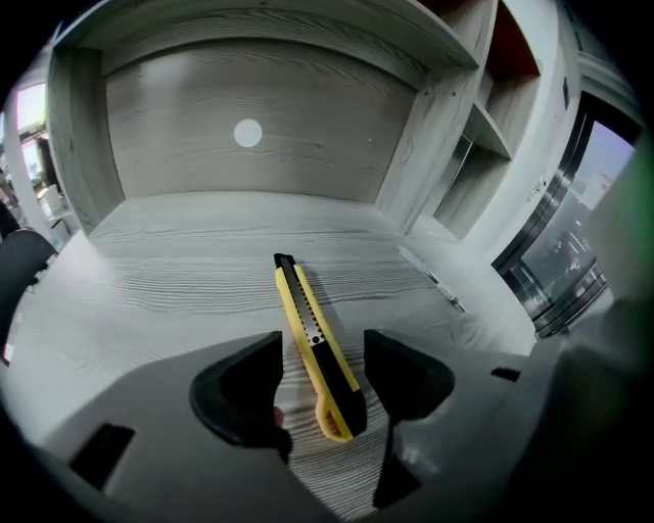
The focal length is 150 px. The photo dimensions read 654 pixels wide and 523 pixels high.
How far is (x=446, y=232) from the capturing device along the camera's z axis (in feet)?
1.26

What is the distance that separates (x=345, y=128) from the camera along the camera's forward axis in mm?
237

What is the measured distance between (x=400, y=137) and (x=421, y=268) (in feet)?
0.92

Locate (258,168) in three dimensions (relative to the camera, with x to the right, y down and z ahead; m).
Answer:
(-0.128, -0.174, 0.257)

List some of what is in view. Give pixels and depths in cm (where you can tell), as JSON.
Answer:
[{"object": "yellow box cutter", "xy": [312, 348]}, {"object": "pen", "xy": [434, 278], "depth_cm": 21.0}]

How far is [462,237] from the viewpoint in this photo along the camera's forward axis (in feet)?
1.20

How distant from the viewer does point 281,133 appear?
0.22m

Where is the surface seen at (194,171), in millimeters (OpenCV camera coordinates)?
(-250, -169, 220)

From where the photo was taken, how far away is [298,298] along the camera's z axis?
129 mm

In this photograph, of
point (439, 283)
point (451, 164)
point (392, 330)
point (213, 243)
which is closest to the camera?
point (392, 330)

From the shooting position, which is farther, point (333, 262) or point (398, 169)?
point (398, 169)

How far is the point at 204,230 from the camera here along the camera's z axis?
177mm

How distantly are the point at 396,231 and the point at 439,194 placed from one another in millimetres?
274

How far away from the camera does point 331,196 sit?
1.105 ft

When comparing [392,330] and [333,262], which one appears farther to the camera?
[333,262]

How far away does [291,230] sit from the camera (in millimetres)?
215

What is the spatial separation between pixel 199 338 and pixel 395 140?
439mm

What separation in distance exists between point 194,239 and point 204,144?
7.48 inches
